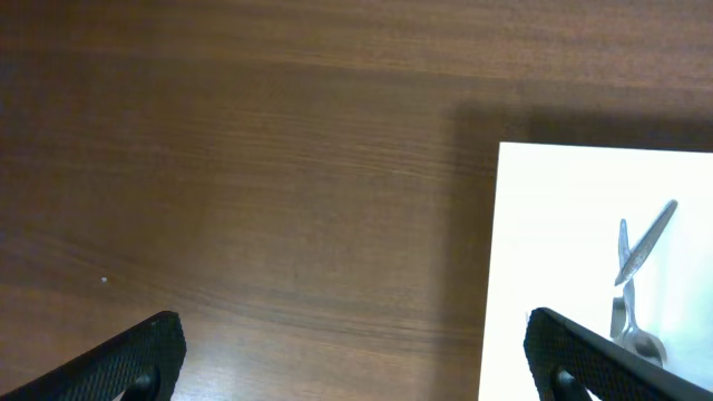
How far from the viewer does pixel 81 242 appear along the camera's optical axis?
40.7 centimetres

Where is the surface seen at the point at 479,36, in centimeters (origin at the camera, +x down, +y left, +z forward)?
(-15.8, -11.7, 34.4)

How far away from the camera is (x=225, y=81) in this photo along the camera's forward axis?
1.249 ft

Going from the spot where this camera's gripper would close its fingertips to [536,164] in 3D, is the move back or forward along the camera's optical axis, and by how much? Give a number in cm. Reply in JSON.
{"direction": "forward", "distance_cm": 19.7}

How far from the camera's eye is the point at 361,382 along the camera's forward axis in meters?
0.36

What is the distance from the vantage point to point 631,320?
1.073 feet

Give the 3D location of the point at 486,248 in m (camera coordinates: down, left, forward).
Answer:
(0.046, -0.123, 0.345)

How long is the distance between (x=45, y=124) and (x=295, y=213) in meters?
0.32

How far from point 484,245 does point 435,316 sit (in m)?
0.08

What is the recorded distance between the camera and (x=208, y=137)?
0.38 metres

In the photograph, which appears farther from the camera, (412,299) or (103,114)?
(103,114)

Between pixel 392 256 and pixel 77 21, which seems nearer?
pixel 392 256

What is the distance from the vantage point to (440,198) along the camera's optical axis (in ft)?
1.15

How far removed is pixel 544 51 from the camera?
0.34m

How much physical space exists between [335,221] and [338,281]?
0.200 ft

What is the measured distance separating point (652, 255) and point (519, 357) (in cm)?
15.2

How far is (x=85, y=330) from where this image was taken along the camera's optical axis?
408 millimetres

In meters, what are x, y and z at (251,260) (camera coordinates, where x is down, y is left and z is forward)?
(0.062, 0.112, 0.379)

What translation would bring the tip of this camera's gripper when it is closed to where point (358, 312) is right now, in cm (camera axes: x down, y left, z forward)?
(7.8, -0.1, 26.8)

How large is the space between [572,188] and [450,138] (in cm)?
11.4

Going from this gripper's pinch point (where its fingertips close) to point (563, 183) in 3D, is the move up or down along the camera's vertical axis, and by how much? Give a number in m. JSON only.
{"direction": "up", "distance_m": 0.049}

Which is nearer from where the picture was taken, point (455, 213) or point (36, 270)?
point (455, 213)

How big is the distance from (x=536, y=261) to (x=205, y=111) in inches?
14.42

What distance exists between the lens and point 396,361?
358 millimetres

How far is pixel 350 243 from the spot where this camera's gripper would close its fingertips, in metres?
0.27
